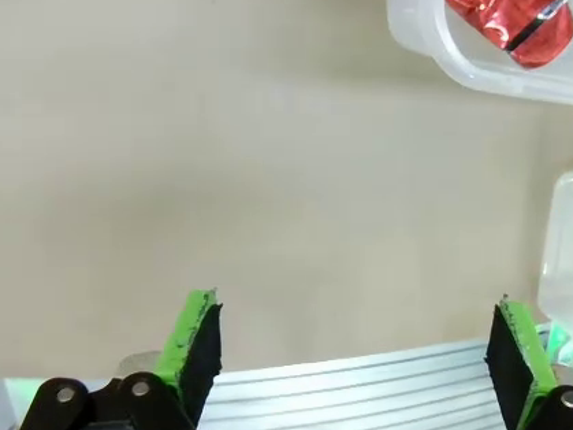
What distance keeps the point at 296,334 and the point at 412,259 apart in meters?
0.135

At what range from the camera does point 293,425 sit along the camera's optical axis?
0.670 metres

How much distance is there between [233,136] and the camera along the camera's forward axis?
407 mm

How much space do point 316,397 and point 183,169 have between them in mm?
413

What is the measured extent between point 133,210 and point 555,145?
0.433 meters

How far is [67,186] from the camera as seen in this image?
390mm

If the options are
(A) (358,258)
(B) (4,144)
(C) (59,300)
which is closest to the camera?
(B) (4,144)

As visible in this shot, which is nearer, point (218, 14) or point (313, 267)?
point (218, 14)

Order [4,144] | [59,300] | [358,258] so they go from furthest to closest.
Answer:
1. [358,258]
2. [59,300]
3. [4,144]

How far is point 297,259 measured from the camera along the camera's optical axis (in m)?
0.450

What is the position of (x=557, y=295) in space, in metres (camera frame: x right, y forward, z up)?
(0.301, 0.495, -0.094)

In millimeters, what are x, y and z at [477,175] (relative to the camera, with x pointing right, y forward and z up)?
(190, 467, 38)

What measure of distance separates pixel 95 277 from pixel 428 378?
20.29 inches

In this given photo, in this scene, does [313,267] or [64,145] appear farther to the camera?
[313,267]

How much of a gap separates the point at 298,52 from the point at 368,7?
7.5 cm

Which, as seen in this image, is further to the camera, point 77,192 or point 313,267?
point 313,267

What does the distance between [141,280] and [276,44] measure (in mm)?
233

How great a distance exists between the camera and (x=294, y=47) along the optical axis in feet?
1.302

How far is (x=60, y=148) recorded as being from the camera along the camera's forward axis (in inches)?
14.97

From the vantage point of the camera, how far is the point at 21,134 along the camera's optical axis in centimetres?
37.0

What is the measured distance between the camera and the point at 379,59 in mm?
414

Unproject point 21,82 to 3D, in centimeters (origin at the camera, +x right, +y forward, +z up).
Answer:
(-22.0, 35.8, 10.4)

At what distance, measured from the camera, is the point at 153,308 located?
434 mm
